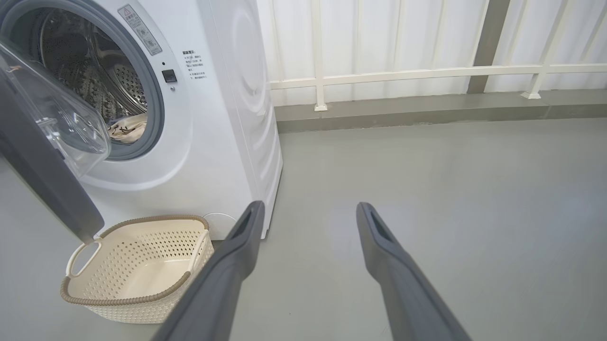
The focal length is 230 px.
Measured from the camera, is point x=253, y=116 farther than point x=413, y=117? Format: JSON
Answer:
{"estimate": false}
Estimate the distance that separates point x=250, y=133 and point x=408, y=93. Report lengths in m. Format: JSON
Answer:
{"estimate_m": 1.147}
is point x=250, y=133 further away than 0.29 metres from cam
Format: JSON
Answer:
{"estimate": true}
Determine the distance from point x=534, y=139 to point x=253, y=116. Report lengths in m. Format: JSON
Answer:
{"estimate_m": 1.217}
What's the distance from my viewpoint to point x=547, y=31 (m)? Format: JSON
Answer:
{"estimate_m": 1.082}
